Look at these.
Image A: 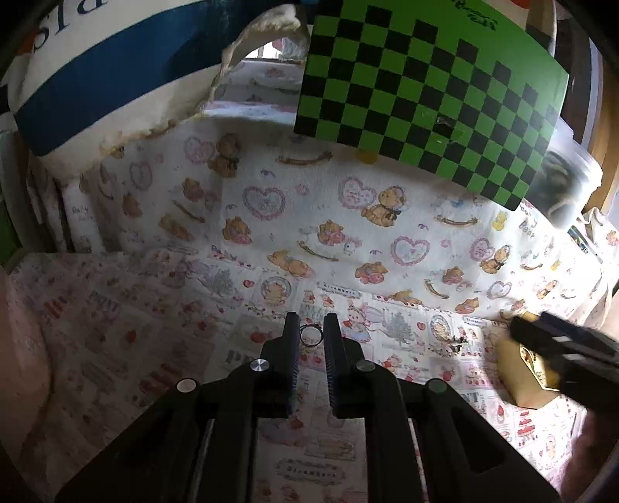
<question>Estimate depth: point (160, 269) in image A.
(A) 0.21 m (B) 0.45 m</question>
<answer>A</answer>
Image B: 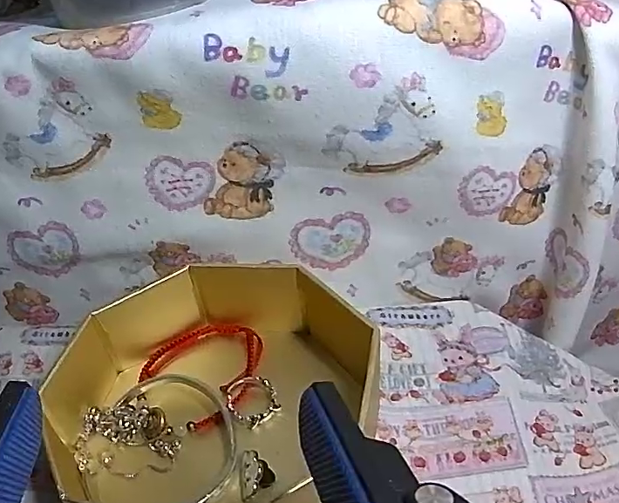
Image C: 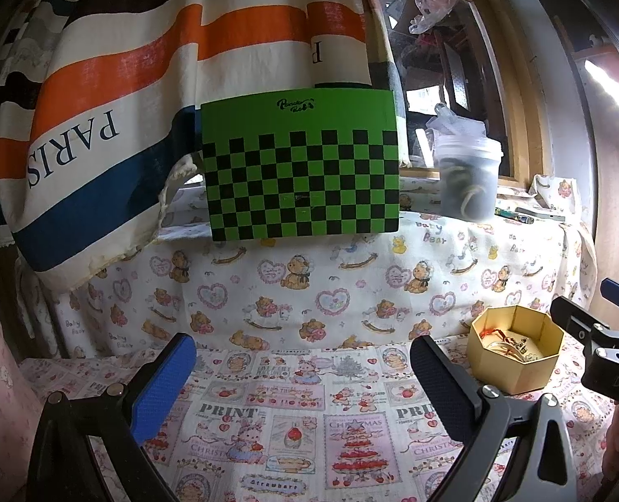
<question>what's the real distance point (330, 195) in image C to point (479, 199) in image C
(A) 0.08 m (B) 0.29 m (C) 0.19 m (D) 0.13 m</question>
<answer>C</answer>
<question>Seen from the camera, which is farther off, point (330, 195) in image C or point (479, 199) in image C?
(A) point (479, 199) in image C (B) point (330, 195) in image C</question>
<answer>A</answer>
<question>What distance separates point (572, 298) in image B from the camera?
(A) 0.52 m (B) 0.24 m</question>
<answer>B</answer>
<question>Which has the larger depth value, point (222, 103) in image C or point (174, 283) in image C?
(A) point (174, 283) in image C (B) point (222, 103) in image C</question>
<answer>A</answer>
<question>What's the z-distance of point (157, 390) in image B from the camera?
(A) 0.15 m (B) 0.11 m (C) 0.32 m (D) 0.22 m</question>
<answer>D</answer>
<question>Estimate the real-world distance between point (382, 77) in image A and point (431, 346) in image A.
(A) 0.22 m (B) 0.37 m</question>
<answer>A</answer>
